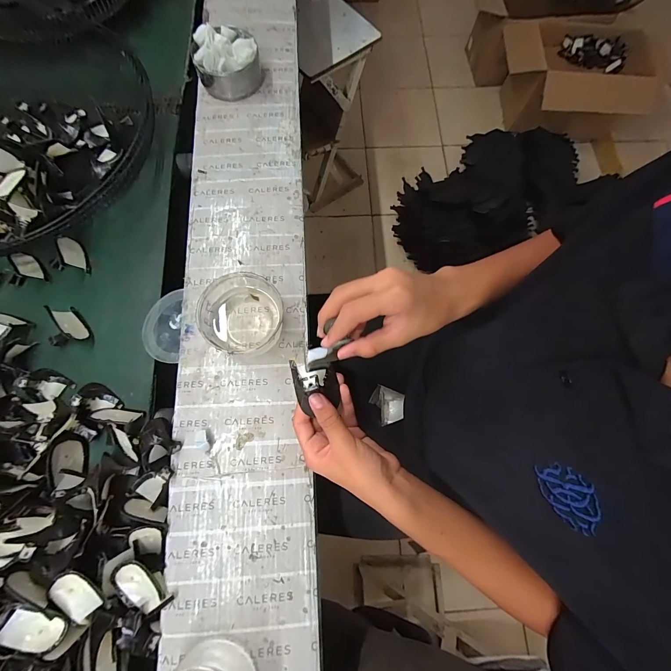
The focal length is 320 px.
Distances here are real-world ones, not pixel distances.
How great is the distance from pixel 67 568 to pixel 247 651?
9.40 inches

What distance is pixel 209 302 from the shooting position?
0.470 meters

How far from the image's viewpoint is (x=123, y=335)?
52.7cm

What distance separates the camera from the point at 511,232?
1.397 metres

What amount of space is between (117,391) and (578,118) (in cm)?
236.3

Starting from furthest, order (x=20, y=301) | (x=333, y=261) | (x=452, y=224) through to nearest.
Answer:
(x=333, y=261) > (x=452, y=224) > (x=20, y=301)

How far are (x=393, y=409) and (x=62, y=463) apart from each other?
20.86 inches

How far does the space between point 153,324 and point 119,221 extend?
0.218 metres

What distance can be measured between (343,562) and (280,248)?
1126 mm

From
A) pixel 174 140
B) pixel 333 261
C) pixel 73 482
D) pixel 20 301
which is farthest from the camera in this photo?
pixel 333 261

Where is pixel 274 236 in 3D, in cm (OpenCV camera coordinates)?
(-10.5, -16.9, 54.9)

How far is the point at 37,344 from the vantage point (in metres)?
0.507

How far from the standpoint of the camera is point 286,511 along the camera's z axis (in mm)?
437

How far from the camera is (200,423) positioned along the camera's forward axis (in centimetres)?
46.4

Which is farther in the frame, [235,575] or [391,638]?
[391,638]

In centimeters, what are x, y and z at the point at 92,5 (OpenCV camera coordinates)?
(-52.1, -70.8, 69.0)

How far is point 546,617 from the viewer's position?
0.998 feet

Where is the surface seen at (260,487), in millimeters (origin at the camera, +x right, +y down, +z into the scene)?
(-104, 209, 443)

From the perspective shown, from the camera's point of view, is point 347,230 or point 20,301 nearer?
point 20,301

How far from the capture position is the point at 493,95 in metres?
1.839

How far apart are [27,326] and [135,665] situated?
51.3cm

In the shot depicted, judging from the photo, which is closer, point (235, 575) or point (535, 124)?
point (235, 575)

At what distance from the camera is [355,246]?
1.515 meters
